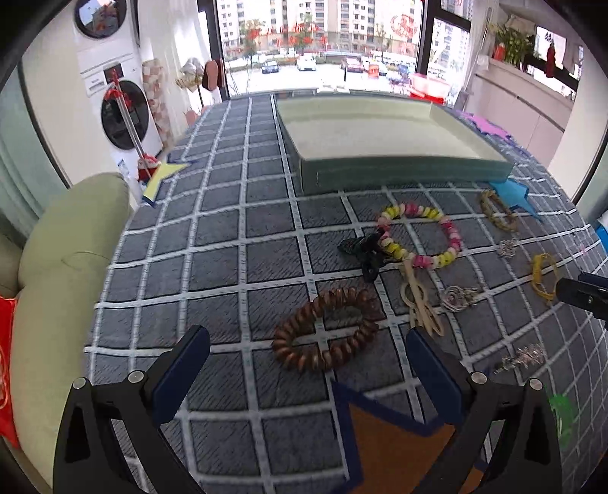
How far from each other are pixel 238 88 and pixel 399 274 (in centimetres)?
217.3

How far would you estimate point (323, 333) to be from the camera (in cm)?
12.9

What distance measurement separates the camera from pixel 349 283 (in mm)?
148

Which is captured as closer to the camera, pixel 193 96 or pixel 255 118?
pixel 255 118

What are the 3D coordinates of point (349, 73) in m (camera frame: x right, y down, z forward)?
(0.368, -1.603, 1.522)

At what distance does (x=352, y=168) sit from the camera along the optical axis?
18.6 cm

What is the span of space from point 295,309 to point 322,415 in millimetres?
64

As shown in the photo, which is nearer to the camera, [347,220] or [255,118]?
[347,220]

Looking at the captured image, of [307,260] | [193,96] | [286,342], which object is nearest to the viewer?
[286,342]

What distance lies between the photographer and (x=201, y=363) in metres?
0.092

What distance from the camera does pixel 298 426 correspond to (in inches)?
3.90

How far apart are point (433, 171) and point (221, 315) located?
0.758 feet

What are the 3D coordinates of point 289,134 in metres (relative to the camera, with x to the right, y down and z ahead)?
(-0.017, -0.124, 0.209)

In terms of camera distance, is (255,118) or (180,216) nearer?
(180,216)

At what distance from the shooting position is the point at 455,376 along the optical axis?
6.3 centimetres

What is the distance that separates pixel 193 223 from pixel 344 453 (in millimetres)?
199

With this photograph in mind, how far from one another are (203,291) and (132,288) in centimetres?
6.9

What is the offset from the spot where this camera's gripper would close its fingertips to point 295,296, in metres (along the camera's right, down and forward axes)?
(-0.006, -0.012, 0.013)

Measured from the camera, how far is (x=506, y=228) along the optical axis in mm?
176

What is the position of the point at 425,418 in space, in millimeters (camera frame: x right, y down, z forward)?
(66, 88, 96)

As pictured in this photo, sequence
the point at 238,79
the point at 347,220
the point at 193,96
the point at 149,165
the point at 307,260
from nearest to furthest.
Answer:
the point at 307,260
the point at 347,220
the point at 149,165
the point at 193,96
the point at 238,79

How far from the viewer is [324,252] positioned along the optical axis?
16.3cm

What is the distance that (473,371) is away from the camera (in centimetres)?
10.8

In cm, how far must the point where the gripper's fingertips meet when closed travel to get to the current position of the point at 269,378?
3.9

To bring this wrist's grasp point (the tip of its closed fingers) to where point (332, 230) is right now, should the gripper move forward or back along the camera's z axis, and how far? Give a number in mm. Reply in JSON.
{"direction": "forward", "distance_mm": 45}

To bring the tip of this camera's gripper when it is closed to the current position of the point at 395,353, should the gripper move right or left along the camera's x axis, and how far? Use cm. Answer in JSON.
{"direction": "right", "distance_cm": 5.2}

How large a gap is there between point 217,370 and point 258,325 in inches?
1.45
